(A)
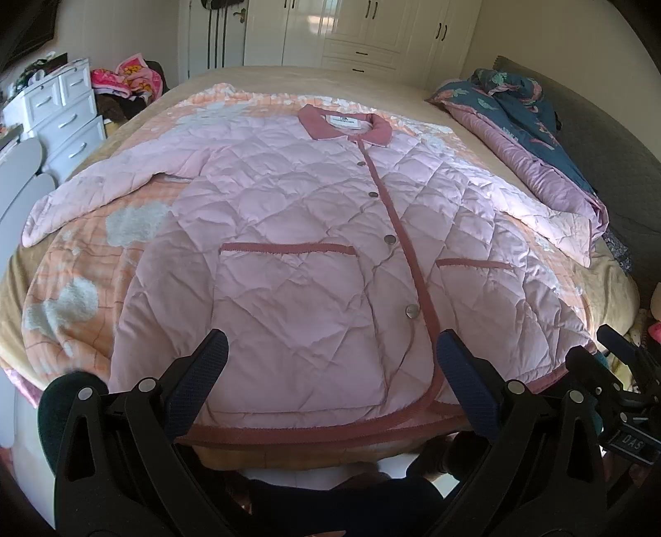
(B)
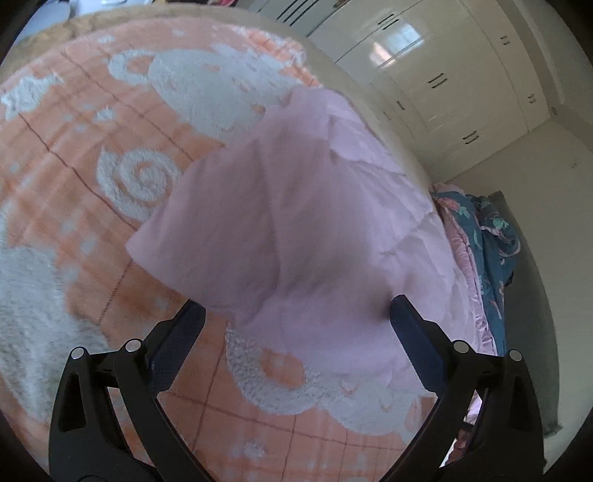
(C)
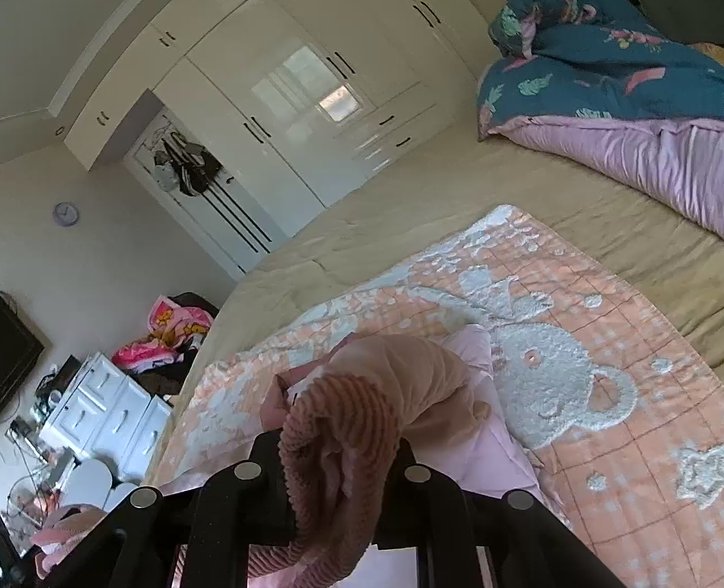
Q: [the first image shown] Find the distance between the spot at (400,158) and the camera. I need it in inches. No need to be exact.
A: 19
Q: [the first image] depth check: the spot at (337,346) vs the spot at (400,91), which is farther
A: spot at (400,91)
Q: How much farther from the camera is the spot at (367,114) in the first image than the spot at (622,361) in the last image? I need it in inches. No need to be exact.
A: 13
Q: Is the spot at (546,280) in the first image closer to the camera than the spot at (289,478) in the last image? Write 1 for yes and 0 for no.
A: 0
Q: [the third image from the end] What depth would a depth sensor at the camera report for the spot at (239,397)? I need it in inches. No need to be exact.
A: 7
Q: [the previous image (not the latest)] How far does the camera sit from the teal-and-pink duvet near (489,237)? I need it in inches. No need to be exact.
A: 40
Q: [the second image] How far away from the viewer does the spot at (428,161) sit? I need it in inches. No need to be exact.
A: 93
